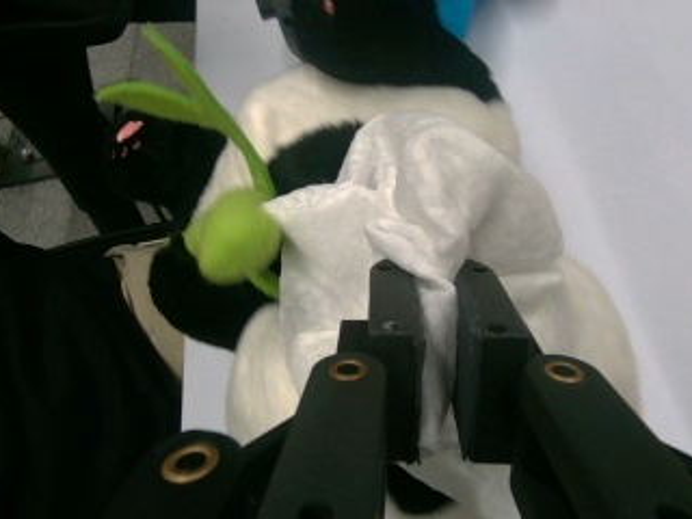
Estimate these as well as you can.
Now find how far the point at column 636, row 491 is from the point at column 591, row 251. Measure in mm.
Somewhere around 223 millimetres.
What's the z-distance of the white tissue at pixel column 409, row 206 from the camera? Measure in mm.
104 millimetres from the camera.
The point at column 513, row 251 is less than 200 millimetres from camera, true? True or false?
true
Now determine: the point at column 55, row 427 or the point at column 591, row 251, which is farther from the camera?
The point at column 55, row 427 is farther.
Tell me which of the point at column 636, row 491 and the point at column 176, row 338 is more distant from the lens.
It's the point at column 176, row 338.
